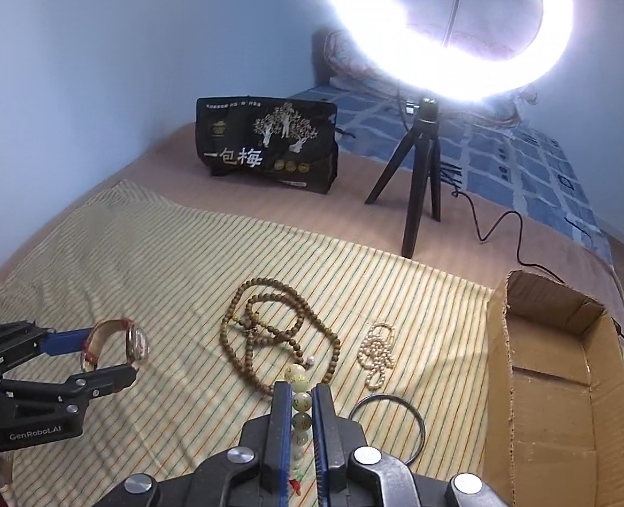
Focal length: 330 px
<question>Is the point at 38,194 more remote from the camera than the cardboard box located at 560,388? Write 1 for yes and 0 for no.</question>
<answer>1</answer>
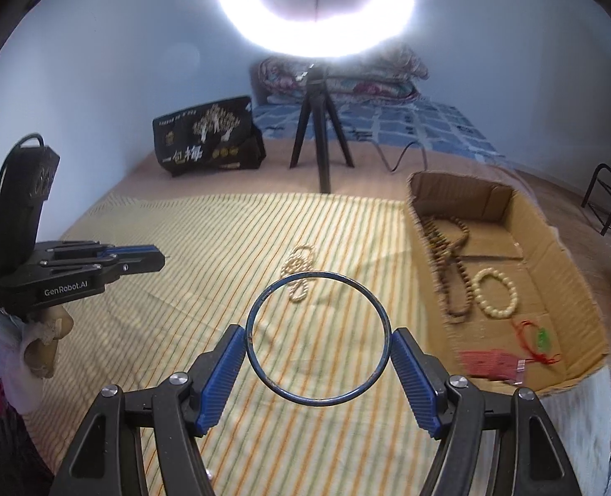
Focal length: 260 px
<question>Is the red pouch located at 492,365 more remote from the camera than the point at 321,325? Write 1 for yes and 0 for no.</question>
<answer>0</answer>
